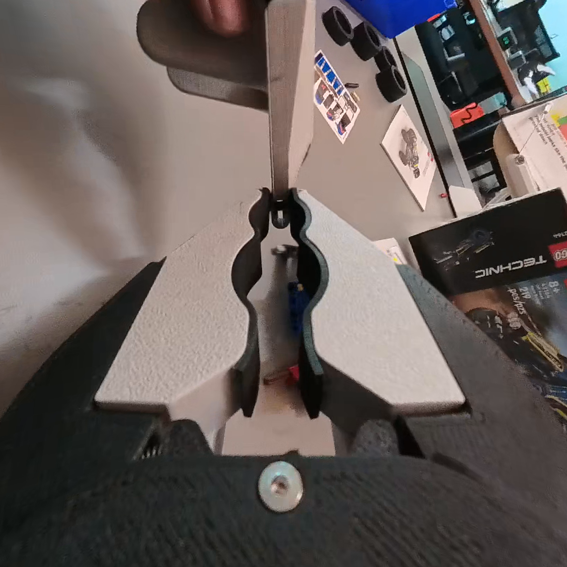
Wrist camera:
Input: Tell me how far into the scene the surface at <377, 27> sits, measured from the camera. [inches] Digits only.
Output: 20.5
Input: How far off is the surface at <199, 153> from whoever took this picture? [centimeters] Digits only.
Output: 21.4
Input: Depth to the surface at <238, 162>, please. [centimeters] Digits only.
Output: 23.7
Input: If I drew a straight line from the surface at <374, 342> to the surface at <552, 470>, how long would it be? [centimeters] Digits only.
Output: 3.1
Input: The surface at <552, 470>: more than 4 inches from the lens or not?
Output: No
